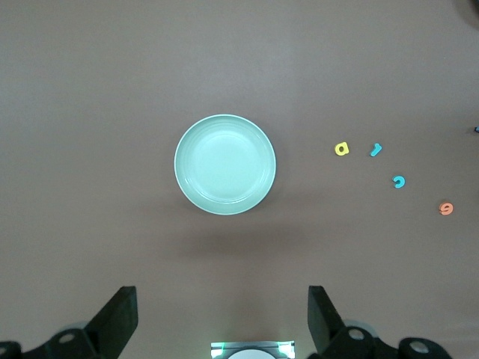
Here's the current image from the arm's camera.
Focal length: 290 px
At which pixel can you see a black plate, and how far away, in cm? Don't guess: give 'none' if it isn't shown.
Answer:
none
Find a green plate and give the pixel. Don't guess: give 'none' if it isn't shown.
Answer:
(x=225, y=165)
